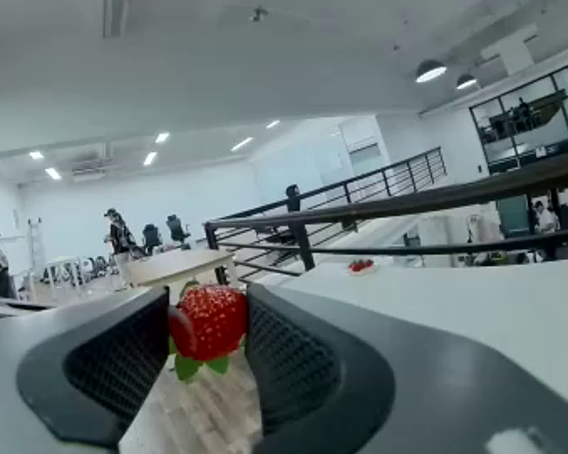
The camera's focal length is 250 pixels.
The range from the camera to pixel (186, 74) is 2.57 meters.
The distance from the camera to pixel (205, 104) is 2.78 meters.
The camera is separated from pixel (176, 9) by 2.13 meters.
